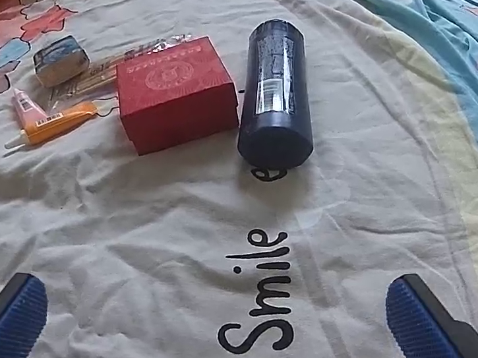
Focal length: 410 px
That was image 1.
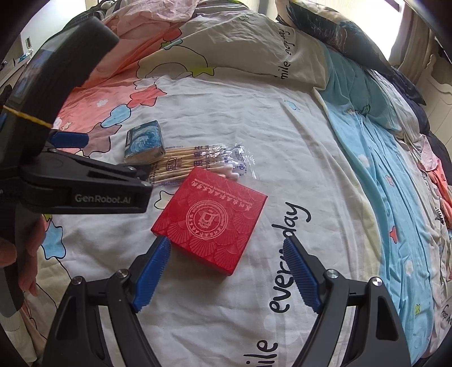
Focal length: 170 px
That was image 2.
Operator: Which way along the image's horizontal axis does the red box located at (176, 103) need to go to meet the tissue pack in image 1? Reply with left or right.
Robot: left
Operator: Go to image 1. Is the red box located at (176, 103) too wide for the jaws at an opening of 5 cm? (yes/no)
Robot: yes
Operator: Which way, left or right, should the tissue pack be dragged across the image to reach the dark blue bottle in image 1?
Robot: right
